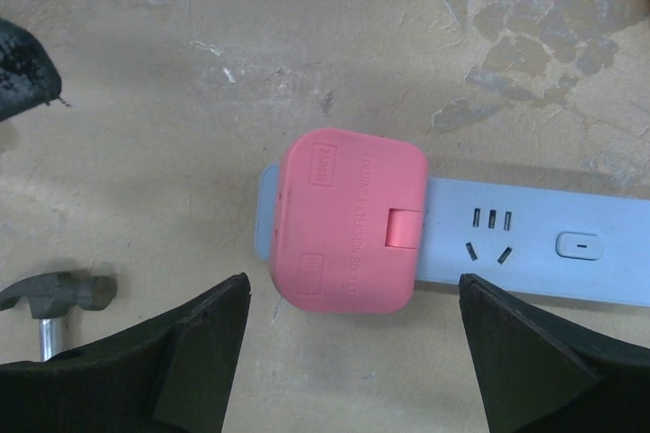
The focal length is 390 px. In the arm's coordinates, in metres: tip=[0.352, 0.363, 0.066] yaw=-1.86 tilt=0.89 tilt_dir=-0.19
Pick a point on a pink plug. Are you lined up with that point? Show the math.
Pink plug: pixel (349, 221)
Where the gripper would land if lowered vertically: (354, 291)
Gap right in the image ≈ 0.000 m
Gap up in the image ≈ 0.026 m
Image right, in the arm's axes = (cos(yaw), sin(yaw)) = (cos(-1.86), sin(-1.86)) = (-0.285, -0.958)
Image up, in the arm's axes = (-sin(yaw), cos(yaw)) = (0.958, -0.285)
Move = gap right × image right + gap up × image up = 0.000 × (-0.285, -0.958) + 0.026 × (0.958, -0.285) = (0.025, -0.007) m
Target = tip + move = (0.352, 0.363) + (0.025, -0.007) = (0.377, 0.356) m
Distance to move = √(0.025² + (-0.007)²) = 0.026 m
Lined up (within 0.02 m)? 0.026 ≥ 0.02, so no
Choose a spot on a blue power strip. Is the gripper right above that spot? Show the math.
Blue power strip: pixel (547, 243)
Where the gripper would land if lowered vertically: (354, 291)
Gap right in the image ≈ 0.077 m
Gap up in the image ≈ 0.019 m
Image right, in the arm's axes = (cos(yaw), sin(yaw)) = (cos(-1.86), sin(-1.86)) = (-0.285, -0.958)
Image up, in the arm's axes = (-sin(yaw), cos(yaw)) = (0.958, -0.285)
Move = gap right × image right + gap up × image up = 0.077 × (-0.285, -0.958) + 0.019 × (0.958, -0.285) = (-0.004, -0.079) m
Target = tip + move = (0.352, 0.363) + (-0.004, -0.079) = (0.348, 0.284) m
Distance to move = √((-0.004)² + (-0.079)²) = 0.079 m
Lined up (within 0.02 m)? 0.079 ≥ 0.02, so no
